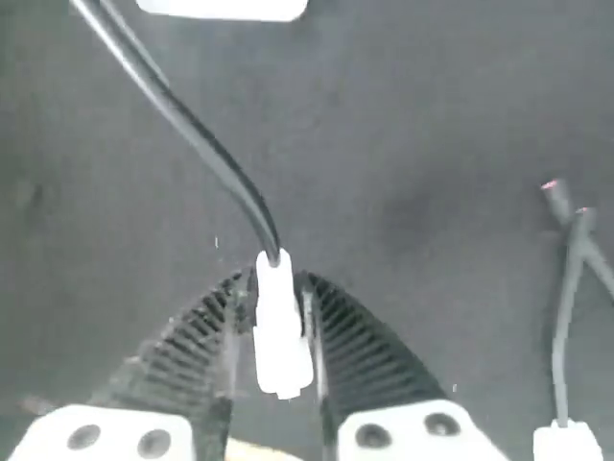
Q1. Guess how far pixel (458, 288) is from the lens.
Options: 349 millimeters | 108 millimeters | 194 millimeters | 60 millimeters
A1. 194 millimeters

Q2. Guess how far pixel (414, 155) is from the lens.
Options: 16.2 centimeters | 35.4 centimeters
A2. 16.2 centimeters

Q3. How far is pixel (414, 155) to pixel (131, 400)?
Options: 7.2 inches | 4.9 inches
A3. 4.9 inches

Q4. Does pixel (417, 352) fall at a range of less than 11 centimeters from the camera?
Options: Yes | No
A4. No

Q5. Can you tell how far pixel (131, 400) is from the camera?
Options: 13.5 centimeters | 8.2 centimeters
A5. 8.2 centimeters

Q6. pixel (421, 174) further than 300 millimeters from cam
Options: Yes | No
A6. No

